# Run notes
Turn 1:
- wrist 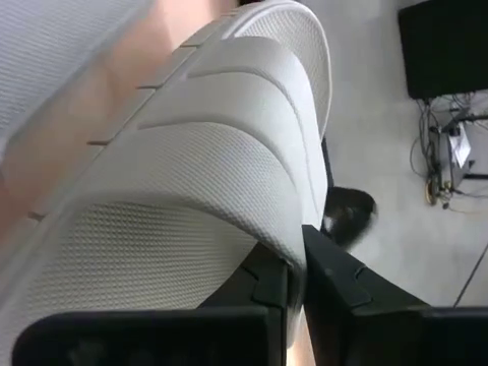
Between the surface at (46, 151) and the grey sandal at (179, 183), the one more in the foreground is the grey sandal at (179, 183).
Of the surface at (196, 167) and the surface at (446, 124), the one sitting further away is the surface at (446, 124).
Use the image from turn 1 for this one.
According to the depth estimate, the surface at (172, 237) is 12.2cm from the camera.
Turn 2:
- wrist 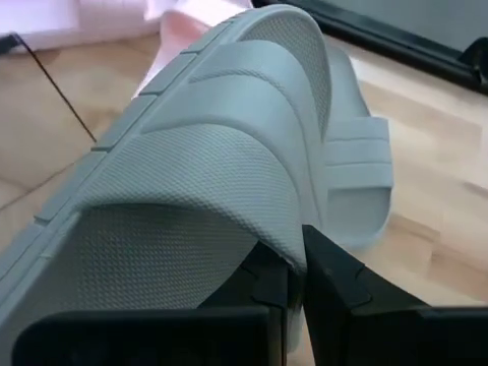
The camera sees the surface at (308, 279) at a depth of 8.6cm.
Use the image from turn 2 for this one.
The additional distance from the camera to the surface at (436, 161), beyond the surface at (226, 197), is 29.9cm.
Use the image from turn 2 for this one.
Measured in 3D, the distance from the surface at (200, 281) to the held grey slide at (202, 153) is 6.2cm.
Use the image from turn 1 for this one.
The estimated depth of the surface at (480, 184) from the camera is 296.6cm.
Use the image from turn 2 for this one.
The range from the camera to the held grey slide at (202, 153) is 8.5cm.
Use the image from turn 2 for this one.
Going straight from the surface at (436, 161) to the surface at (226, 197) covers 38.1cm.
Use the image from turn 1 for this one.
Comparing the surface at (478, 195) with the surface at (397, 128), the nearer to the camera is the surface at (397, 128).
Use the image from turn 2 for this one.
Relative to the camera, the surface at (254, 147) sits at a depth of 9.3cm.
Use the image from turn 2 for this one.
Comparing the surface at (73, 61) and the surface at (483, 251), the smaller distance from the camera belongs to the surface at (483, 251).
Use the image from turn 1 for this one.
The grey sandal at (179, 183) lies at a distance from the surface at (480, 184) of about 366.2cm.
